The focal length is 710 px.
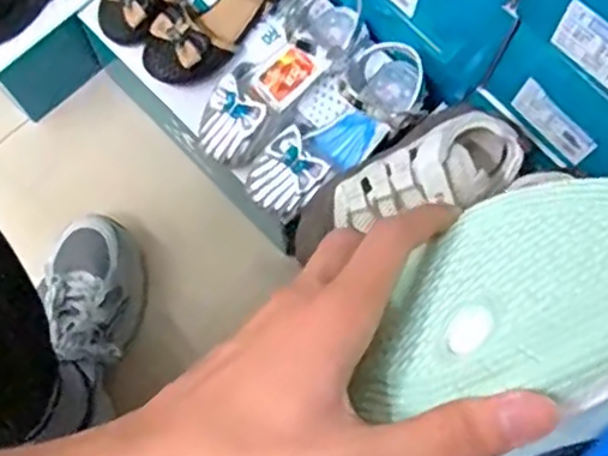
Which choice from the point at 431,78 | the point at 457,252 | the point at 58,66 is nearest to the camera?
the point at 457,252

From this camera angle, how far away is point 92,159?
33.71 inches

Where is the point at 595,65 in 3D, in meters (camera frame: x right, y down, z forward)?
(0.213, -0.117, 0.547)

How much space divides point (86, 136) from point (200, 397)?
26.56 inches

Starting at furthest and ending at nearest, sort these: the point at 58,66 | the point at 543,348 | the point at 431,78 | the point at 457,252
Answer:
the point at 58,66 > the point at 431,78 > the point at 457,252 > the point at 543,348

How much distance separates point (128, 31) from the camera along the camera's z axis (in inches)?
29.42

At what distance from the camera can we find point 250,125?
0.696 m

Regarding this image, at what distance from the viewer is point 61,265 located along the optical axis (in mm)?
743

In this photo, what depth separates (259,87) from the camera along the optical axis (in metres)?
0.733

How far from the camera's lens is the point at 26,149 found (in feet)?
2.867

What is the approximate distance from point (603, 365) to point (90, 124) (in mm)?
747

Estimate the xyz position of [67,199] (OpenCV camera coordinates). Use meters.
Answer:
(-0.292, -0.032, 0.864)

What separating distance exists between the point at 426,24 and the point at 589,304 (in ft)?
1.704

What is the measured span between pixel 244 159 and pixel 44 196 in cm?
30.8

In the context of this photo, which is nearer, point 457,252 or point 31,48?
point 457,252

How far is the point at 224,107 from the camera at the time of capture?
2.300 feet

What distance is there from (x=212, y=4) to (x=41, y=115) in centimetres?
27.1

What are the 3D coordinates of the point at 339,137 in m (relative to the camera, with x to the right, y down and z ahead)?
(0.034, -0.086, 0.710)

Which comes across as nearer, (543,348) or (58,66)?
(543,348)

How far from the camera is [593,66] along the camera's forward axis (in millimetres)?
548

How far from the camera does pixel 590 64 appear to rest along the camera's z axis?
54.9 cm
